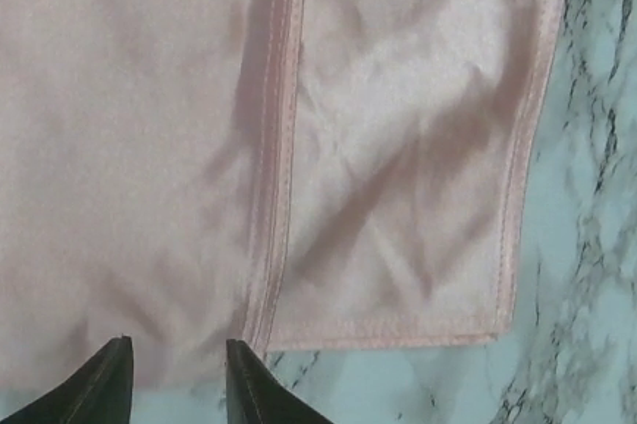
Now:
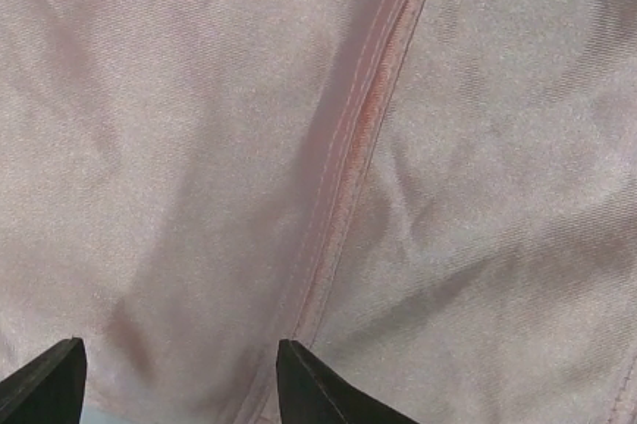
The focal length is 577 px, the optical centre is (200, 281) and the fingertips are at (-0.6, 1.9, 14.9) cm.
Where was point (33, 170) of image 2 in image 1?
out of view
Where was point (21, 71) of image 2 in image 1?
out of view
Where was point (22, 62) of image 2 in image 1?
out of view
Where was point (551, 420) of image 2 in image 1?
[464, 271]
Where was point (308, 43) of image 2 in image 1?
[224, 7]
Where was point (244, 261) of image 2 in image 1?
[213, 208]
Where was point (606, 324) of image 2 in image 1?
[482, 186]
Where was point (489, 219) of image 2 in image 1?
[392, 123]
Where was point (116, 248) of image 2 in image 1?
[90, 227]
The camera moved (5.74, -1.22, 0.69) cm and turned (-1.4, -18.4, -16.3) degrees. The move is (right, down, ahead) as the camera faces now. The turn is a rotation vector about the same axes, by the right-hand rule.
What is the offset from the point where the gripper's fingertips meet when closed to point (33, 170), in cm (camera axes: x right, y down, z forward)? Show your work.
In image 1: out of view, so can't triangulate
Estimated depth ≈ 18.1 cm
Right of the camera = (x - centre x) × depth / focal length = (33 - 200) × 18.1 / 577 = -5.2 cm
Down from the camera = (y - centre y) × depth / focal length = (170 - 281) × 18.1 / 577 = -3.5 cm
From the fingertips = (right, down, depth) - fingertips = (-5.2, -3.5, 18.1) - (-0.6, 1.9, 14.9) = (-4.6, -5.4, 3.2) cm
Between the fingers? no
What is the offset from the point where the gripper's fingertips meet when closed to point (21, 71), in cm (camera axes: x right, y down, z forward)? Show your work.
In image 1: out of view, so can't triangulate
Estimated depth ≈ 17.3 cm
Right of the camera = (x - centre x) × depth / focal length = (21 - 200) × 17.3 / 577 = -5.4 cm
Down from the camera = (y - centre y) × depth / focal length = (71 - 281) × 17.3 / 577 = -6.3 cm
From the fingertips = (right, down, depth) - fingertips = (-5.4, -6.3, 17.3) - (-0.6, 1.9, 14.9) = (-4.8, -8.2, 2.4) cm
Between the fingers? no
